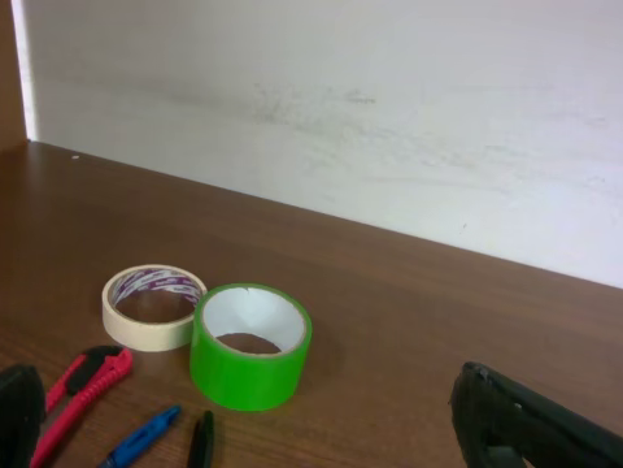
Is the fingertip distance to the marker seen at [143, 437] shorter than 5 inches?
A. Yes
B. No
B. No
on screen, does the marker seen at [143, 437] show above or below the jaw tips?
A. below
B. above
A. below
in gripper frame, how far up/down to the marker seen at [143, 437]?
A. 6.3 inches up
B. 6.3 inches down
B. 6.3 inches down
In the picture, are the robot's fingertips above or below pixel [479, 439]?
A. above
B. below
A. above
